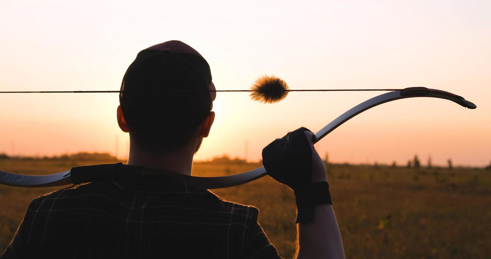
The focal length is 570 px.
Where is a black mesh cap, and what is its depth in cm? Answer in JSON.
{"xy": [167, 77], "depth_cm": 102.7}
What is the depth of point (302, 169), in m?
1.02
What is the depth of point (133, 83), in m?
1.04
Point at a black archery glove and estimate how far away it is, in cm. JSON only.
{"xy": [296, 172], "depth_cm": 102.6}
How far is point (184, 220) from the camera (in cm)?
93.1
